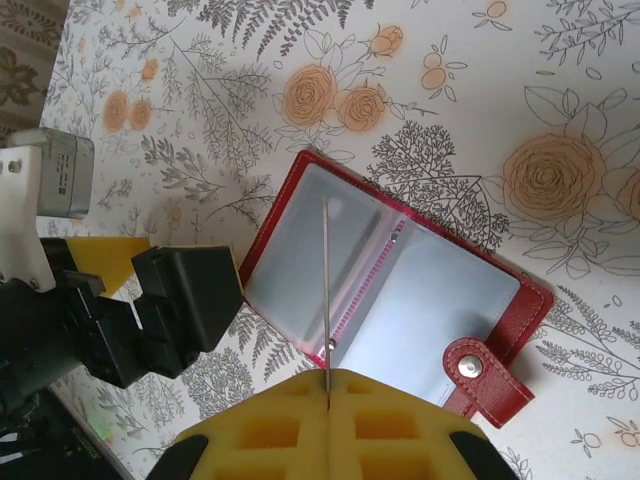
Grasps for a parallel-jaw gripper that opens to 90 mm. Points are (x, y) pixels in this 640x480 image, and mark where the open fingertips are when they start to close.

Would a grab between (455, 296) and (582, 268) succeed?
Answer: No

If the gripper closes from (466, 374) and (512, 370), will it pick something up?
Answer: No

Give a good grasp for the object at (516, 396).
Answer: [[450, 400], [525, 341]]

